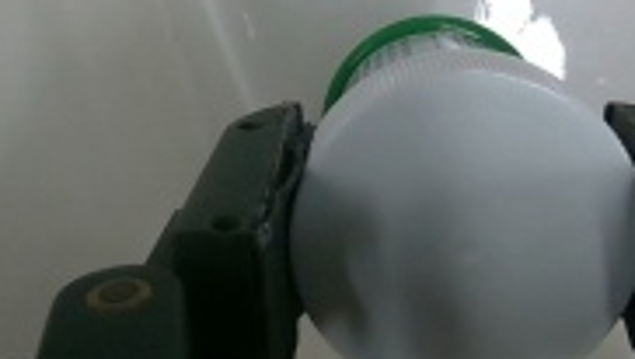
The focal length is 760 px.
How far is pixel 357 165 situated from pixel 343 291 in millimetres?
14

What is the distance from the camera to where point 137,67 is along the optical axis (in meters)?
0.18

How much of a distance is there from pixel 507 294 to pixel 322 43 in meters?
0.11

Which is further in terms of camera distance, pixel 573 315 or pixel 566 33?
pixel 566 33

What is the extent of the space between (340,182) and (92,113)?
0.371 feet

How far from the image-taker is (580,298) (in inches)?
3.19

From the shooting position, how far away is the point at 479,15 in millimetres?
173

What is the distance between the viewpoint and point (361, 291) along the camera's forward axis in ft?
0.28

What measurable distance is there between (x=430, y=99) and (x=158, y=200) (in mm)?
120

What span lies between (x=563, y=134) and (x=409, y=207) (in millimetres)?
18

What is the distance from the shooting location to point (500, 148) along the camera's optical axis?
0.08m

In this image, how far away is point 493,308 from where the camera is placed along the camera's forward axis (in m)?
0.08

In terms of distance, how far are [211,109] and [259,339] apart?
0.11 m

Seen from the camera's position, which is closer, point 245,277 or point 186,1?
point 245,277

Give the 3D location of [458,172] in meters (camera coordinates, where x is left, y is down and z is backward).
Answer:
(-0.015, -0.001, -0.080)

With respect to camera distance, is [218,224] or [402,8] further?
[402,8]

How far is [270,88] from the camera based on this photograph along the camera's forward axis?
0.18 meters

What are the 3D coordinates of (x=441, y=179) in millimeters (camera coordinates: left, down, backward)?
(-13, 0, -80)

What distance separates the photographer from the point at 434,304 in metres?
0.08

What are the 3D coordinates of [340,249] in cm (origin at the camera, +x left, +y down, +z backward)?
(-0.3, 0.8, -8.4)

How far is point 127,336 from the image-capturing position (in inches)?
2.58
